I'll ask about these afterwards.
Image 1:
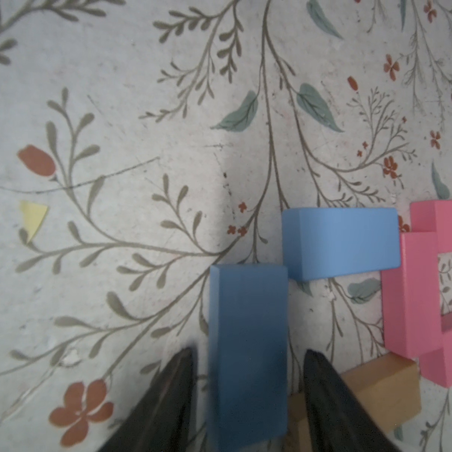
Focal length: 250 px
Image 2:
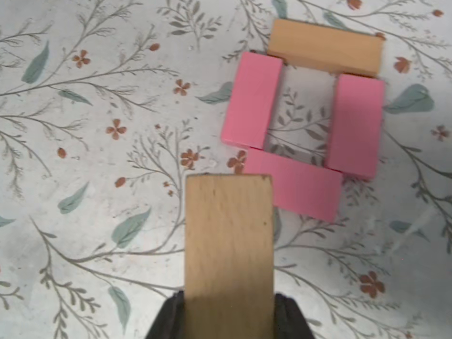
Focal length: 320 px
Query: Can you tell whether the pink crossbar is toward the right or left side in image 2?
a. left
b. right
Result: b. right
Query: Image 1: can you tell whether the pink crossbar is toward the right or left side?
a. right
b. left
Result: a. right
